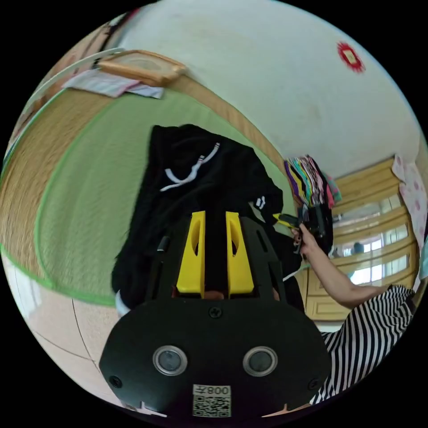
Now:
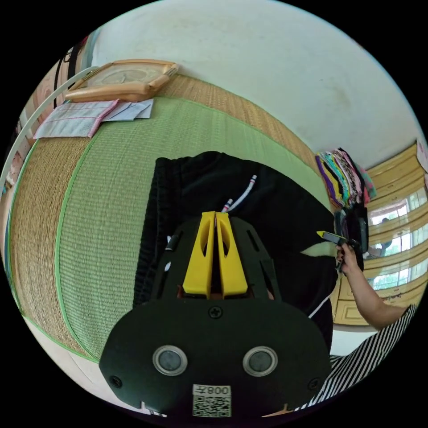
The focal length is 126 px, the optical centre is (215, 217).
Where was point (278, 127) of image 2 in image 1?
[252, 131]
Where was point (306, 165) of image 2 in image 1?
[273, 163]
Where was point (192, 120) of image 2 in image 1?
[186, 109]
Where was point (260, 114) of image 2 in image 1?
[239, 118]
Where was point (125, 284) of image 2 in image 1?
[118, 182]
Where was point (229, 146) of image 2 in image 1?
[209, 129]
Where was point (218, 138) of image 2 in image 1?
[202, 123]
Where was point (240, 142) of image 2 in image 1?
[217, 130]
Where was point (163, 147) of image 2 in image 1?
[165, 118]
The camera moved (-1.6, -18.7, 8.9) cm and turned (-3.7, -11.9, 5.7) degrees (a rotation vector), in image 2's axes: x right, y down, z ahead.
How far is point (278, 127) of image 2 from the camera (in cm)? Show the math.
Same point in image 1: (252, 131)
Lens distortion: too large to triangulate
Depth ~ 58.4 cm
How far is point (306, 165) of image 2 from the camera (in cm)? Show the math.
Same point in image 1: (273, 163)
Lens distortion: too large to triangulate
Depth ~ 64.2 cm
